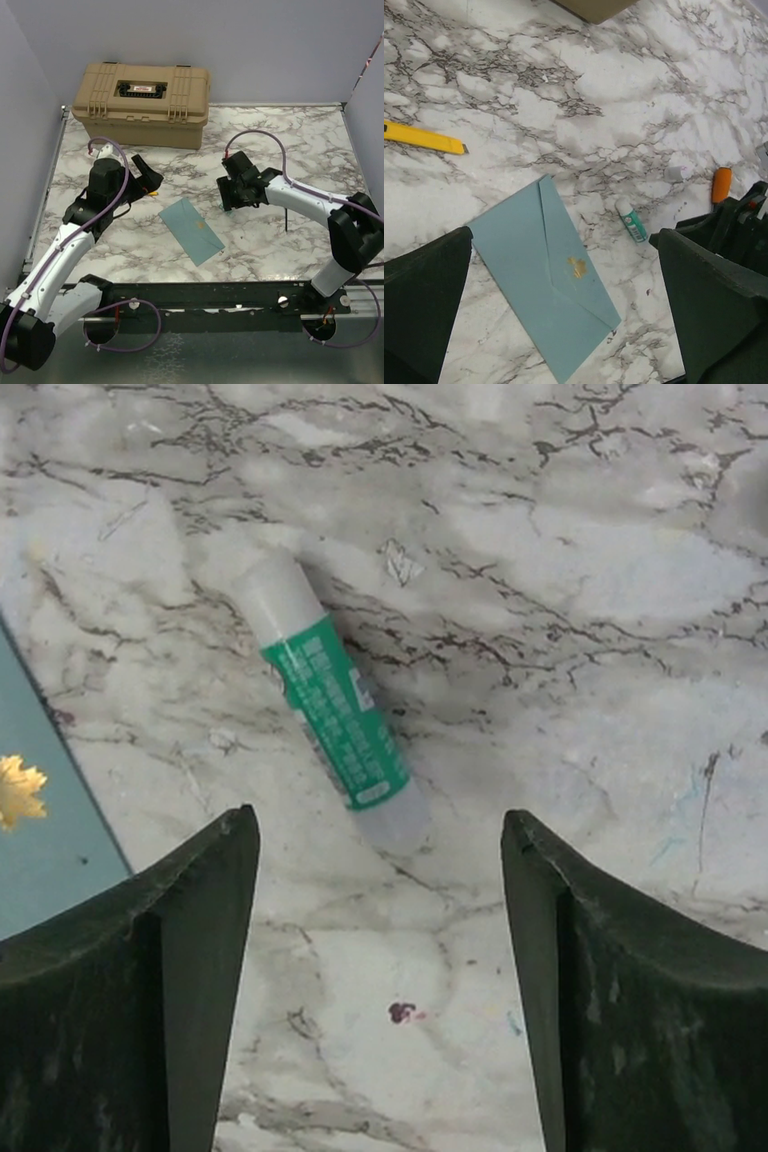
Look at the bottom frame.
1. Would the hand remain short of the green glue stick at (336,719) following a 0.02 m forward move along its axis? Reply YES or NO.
YES
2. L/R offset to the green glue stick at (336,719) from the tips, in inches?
0.4 left
